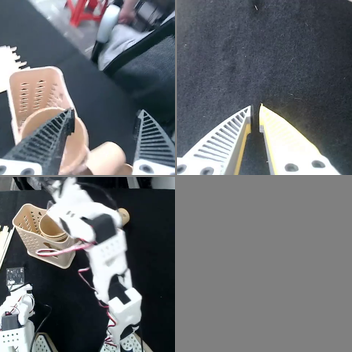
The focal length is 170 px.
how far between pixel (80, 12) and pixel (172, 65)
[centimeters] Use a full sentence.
The straight-line distance between pixel (80, 12) and pixel (172, 65) is 120.1 centimeters.
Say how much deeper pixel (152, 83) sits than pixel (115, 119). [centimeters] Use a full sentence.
The front-to-back separation from pixel (115, 119) back to pixel (152, 83) is 14.6 centimeters.
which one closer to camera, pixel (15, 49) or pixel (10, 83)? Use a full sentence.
Of pixel (15, 49) and pixel (10, 83), the camera is closer to pixel (10, 83).
